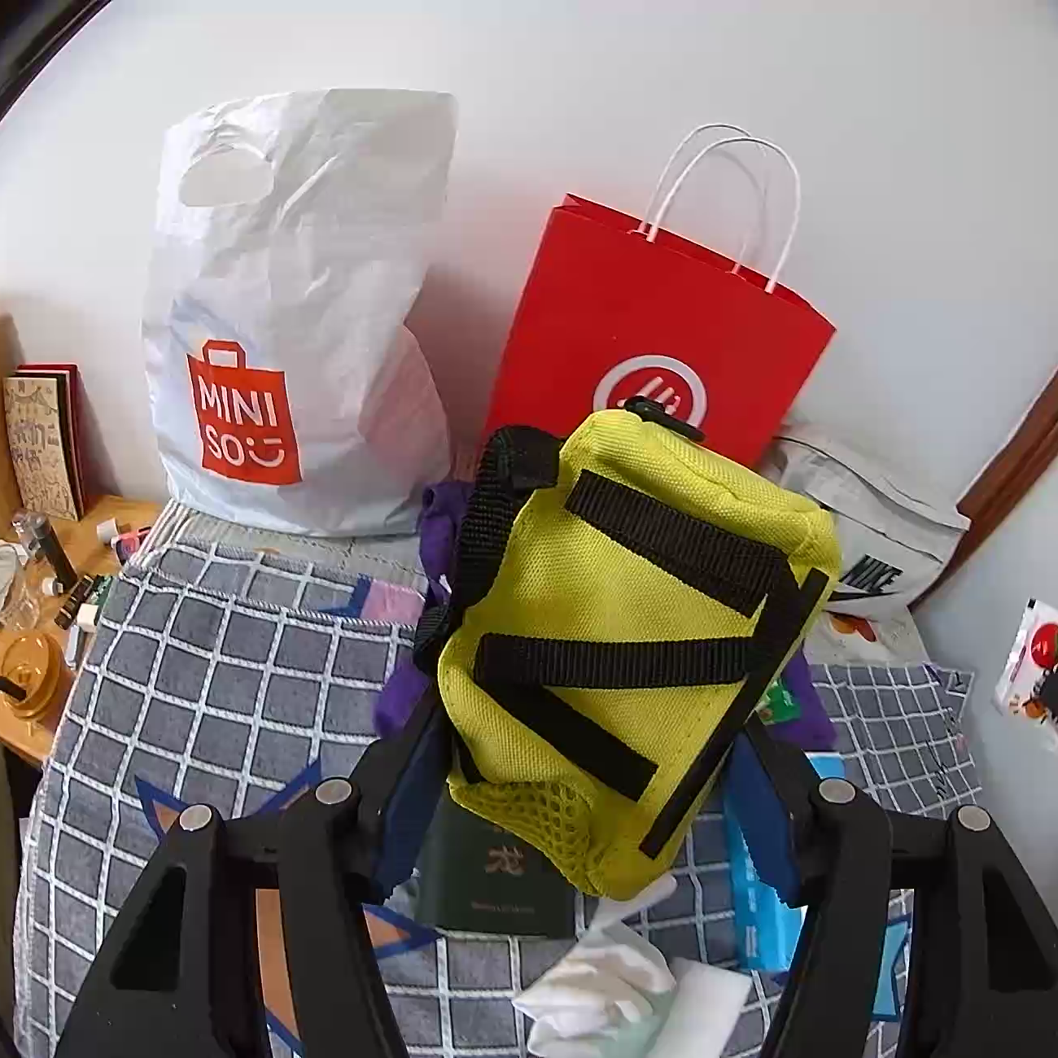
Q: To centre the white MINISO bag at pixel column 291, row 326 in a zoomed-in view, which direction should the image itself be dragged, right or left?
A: right
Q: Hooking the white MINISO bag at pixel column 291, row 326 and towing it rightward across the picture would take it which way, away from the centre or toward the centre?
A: toward the centre
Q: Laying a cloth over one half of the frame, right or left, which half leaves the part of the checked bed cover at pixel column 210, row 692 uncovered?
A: right
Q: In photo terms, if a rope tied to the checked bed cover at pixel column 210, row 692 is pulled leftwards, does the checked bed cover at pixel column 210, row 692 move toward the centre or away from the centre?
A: away from the centre
